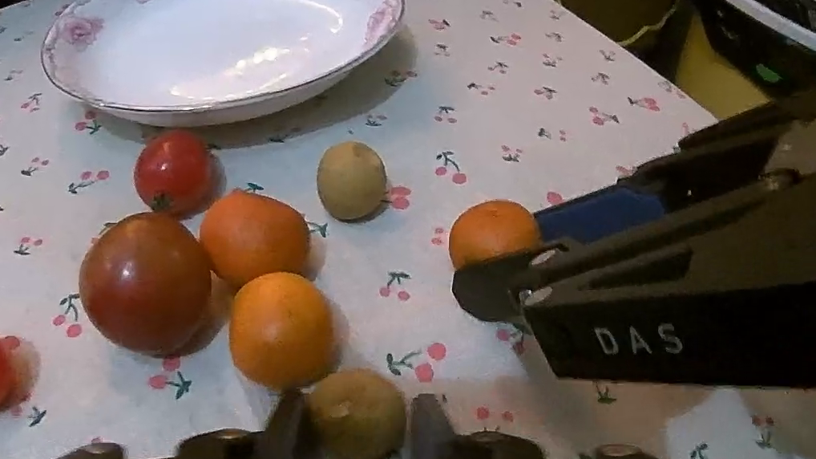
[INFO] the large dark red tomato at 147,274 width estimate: 4.0 cm
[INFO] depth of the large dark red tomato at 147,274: 16.3 cm
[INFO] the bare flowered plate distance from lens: 30.7 cm
